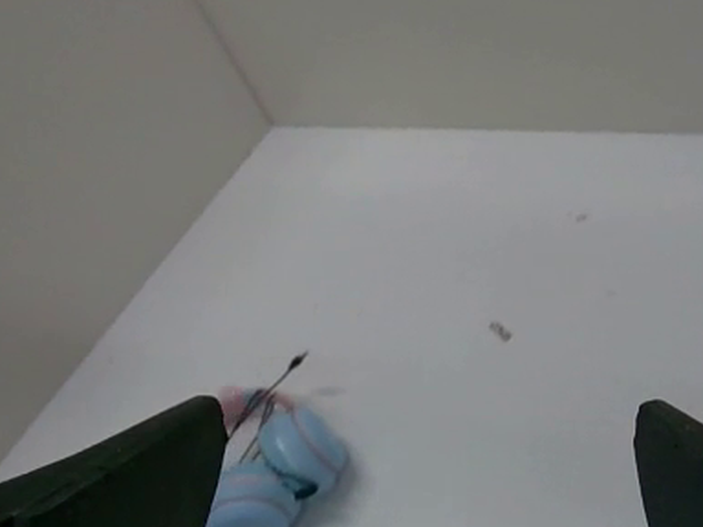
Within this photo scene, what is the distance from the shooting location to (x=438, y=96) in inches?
37.71

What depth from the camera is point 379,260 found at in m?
0.865

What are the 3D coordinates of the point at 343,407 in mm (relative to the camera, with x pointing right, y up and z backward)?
(-7, -147, -735)

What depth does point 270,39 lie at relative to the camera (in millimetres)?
1045

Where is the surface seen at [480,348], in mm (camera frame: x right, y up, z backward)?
(130, -85, -708)

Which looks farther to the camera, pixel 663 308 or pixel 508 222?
pixel 508 222

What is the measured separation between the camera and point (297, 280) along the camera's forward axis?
0.905 metres

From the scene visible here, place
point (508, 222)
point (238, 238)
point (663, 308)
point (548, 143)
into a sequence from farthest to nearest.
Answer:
point (238, 238) → point (548, 143) → point (508, 222) → point (663, 308)

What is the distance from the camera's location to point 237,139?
1158mm

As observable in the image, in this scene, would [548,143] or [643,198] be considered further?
[548,143]

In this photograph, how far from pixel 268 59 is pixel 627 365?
698 mm

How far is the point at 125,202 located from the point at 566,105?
59.0 cm

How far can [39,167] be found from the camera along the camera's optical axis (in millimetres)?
923

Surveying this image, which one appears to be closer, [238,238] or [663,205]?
[663,205]

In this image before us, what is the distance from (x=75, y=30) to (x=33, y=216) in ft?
0.765

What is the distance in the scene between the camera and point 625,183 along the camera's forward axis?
2.559 feet

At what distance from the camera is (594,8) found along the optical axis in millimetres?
743

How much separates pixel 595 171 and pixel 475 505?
0.423 metres

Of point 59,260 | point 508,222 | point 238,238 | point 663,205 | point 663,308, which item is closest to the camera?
point 663,308

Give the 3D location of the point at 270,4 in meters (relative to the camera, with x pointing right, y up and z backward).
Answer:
(-0.102, 0.337, -0.991)

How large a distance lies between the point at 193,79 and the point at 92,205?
0.241m

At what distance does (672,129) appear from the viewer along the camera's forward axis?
2.622ft

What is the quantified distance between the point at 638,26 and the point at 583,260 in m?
0.250
